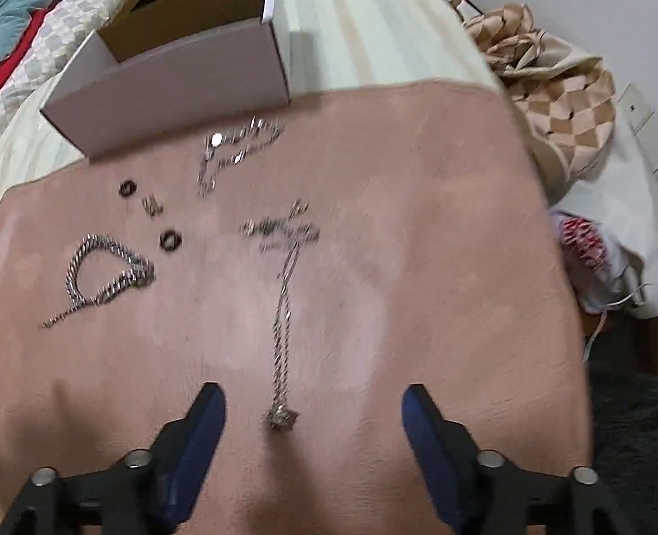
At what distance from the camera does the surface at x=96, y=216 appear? Approx. 20.7 cm.
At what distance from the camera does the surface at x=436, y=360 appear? Approx. 15.2 cm.
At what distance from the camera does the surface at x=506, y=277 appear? Approx. 16.5 cm.
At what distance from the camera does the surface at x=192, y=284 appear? Approx. 17.8 cm.
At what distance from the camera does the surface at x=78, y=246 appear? Approx. 19.9 cm.
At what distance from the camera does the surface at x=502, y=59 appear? Approx. 53.4 cm.
